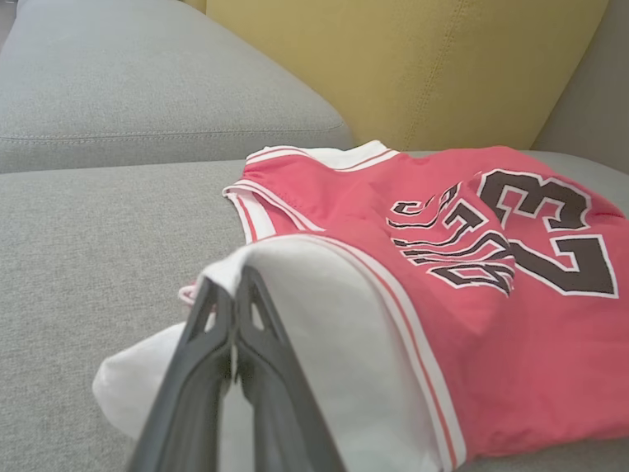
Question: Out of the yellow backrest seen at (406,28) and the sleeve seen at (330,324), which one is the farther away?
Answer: The yellow backrest

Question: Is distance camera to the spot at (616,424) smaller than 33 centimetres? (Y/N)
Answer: Y

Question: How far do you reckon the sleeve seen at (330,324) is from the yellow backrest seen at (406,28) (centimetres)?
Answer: About 60.3 centimetres

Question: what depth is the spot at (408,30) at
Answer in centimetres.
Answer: About 61.2 centimetres

